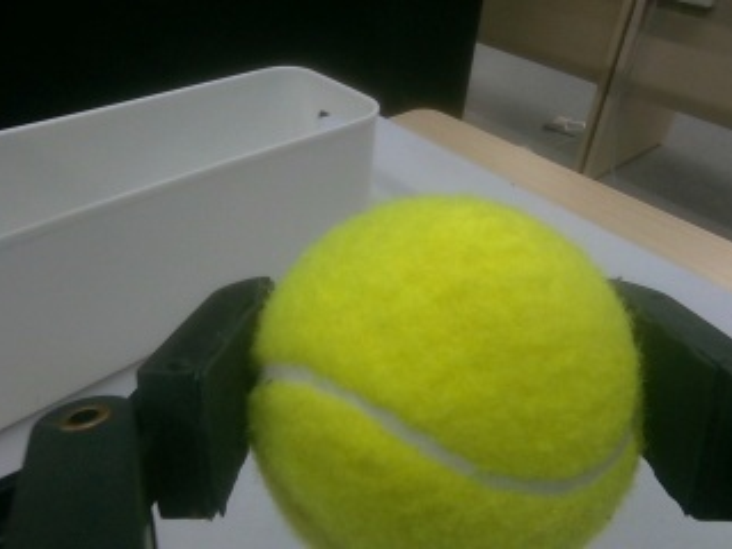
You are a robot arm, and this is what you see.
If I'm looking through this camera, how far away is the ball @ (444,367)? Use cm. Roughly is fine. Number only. 6
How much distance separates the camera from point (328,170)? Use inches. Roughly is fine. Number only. 11
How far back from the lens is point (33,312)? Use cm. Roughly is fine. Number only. 21
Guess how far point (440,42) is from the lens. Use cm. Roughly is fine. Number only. 127
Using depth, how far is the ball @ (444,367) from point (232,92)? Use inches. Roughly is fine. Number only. 12
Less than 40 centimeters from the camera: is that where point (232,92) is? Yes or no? Yes
